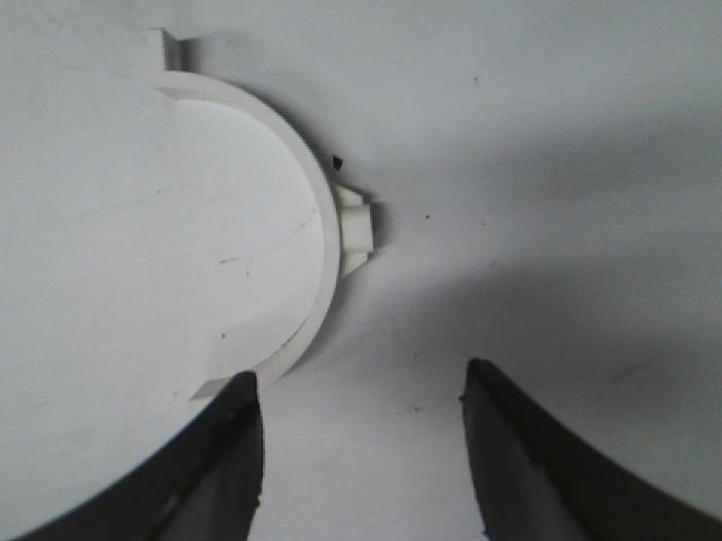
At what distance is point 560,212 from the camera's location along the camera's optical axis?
0.219m

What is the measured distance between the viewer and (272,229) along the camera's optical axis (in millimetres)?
222

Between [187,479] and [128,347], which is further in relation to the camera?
[128,347]

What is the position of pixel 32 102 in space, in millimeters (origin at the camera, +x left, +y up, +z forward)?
(128, 61, 220)

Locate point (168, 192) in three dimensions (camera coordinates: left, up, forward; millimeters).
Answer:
(75, 26, 222)

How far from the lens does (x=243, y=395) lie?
10.0 cm

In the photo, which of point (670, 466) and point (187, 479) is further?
point (670, 466)

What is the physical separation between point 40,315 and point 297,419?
0.112m

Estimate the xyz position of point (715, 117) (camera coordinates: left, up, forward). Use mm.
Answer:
(-138, 54, 215)

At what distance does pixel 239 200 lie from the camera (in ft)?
0.727

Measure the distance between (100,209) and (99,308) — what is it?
0.040 m

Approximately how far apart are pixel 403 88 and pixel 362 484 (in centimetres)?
16.0

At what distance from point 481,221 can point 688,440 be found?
12.1cm

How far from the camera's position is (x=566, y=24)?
0.214 metres

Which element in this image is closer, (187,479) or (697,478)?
(187,479)

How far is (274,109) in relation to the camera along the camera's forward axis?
219mm

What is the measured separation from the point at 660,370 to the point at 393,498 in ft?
0.390

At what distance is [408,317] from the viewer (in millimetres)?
224

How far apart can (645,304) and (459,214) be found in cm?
8.1

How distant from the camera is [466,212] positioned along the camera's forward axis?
220mm

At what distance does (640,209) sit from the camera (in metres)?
0.218
